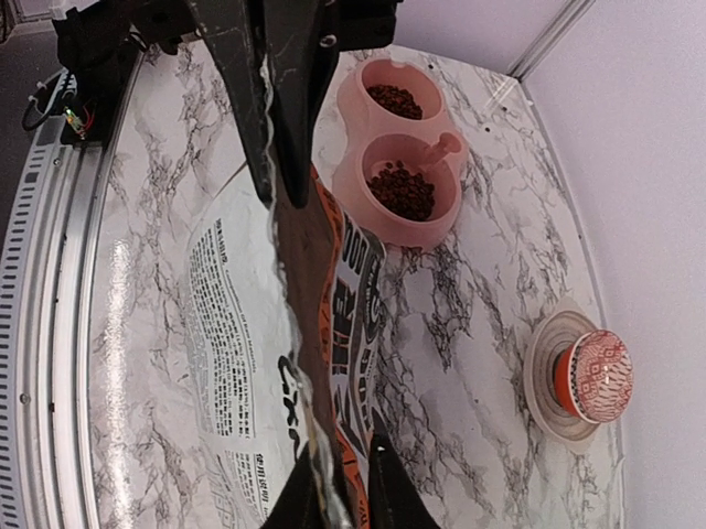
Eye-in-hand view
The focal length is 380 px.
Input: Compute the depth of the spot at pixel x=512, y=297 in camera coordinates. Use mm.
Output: 478 millimeters
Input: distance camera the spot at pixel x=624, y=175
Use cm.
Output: 50.4 centimeters
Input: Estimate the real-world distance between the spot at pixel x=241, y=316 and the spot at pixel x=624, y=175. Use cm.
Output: 64.5 centimeters
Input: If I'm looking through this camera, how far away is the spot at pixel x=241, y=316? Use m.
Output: 0.144 meters
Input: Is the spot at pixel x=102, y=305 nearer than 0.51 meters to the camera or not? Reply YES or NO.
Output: YES
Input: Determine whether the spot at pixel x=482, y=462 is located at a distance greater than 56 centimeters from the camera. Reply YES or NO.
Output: NO
